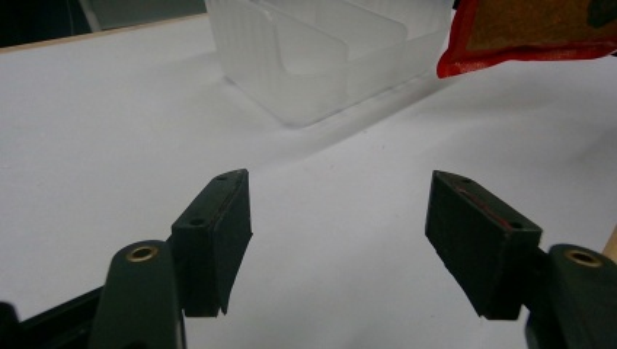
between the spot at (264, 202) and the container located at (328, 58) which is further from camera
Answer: container located at (328, 58)
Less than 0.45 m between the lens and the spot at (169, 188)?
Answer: yep
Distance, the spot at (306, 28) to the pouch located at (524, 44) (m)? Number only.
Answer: 0.175
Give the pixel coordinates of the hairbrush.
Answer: not in frame
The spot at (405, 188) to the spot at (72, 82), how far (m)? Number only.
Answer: 0.321
